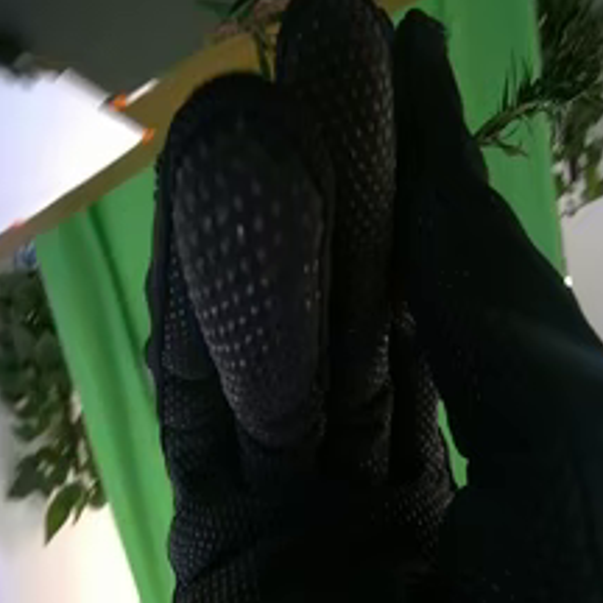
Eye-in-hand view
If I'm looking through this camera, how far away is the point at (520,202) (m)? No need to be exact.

about 1.12 metres

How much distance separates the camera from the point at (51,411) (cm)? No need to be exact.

about 253 centimetres

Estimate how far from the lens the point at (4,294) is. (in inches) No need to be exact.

about 94 inches

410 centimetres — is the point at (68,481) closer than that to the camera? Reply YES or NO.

YES

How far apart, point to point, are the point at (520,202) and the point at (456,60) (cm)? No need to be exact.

about 37 centimetres

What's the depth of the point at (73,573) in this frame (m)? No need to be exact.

about 2.72 metres

